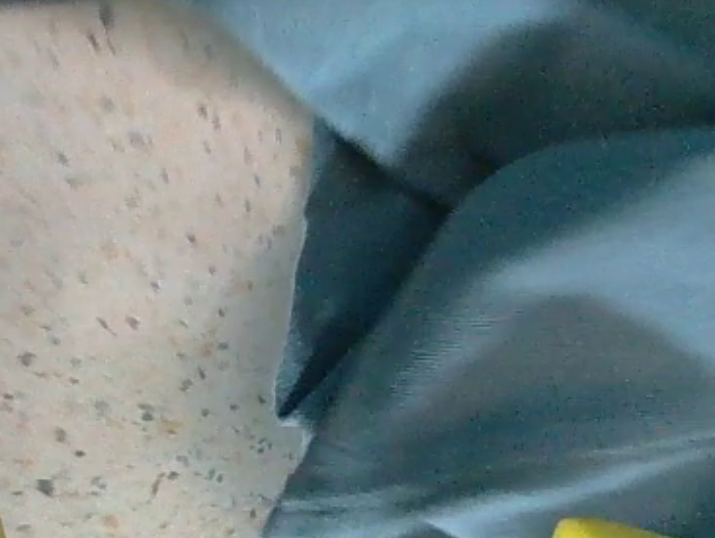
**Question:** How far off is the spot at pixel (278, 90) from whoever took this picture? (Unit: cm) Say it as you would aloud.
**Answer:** Eighteen centimetres.

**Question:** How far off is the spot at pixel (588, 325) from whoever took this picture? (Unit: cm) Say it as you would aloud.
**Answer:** Fifteen centimetres.

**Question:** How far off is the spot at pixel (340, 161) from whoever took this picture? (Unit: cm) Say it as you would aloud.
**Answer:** Eighteen centimetres.

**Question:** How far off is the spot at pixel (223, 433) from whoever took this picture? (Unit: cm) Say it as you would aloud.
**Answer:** Eighteen centimetres.

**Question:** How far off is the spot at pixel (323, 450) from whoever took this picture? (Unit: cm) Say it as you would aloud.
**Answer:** Fifteen centimetres.

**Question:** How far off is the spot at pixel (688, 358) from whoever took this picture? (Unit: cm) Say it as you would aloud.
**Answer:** Fifteen centimetres.

